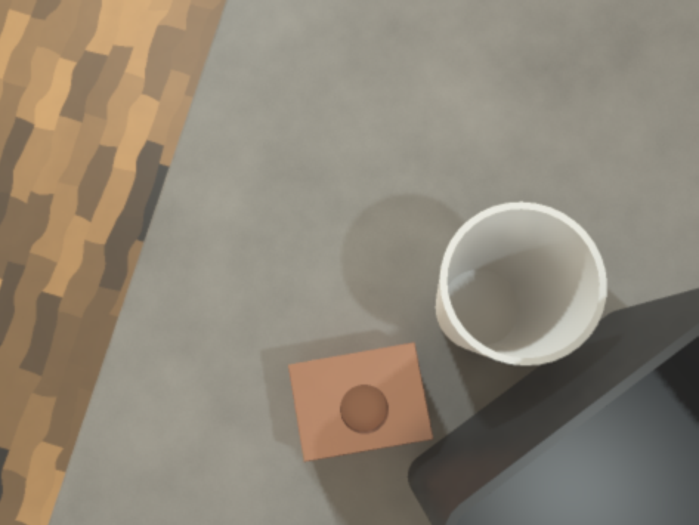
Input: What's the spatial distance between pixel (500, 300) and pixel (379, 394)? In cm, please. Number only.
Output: 8.8
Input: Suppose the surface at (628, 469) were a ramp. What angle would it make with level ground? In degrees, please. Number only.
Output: 0
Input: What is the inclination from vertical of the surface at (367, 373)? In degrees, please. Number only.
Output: 90
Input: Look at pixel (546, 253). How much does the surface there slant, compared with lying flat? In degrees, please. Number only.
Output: 84
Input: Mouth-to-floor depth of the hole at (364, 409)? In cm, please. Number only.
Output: 2.1
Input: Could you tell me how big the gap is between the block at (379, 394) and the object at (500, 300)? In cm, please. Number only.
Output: 1.7
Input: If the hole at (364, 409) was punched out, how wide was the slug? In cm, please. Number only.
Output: 2.5
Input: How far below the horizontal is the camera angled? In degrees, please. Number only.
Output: 80
